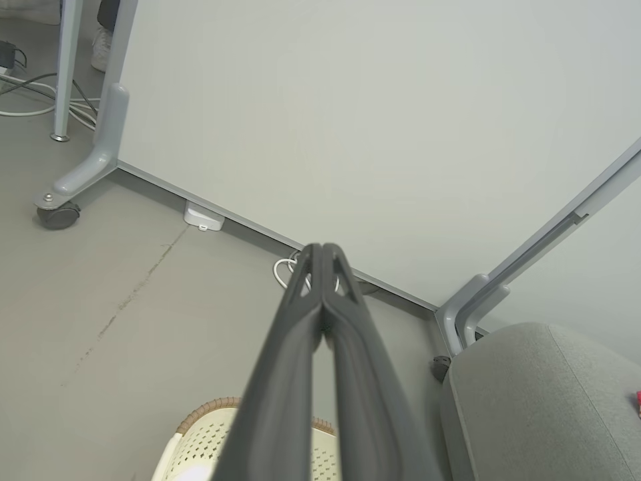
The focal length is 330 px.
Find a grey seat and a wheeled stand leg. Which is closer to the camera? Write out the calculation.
Grey seat: at (540, 419), depth ≈ 48.3 cm
Wheeled stand leg: at (56, 209), depth ≈ 58.0 cm
Compare the depths: 48.3 < 58.0
Closer to the camera: grey seat
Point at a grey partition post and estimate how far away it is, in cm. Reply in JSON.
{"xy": [483, 291], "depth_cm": 89.8}
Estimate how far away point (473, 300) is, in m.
0.915
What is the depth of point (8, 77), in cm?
80.8
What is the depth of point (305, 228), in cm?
80.3
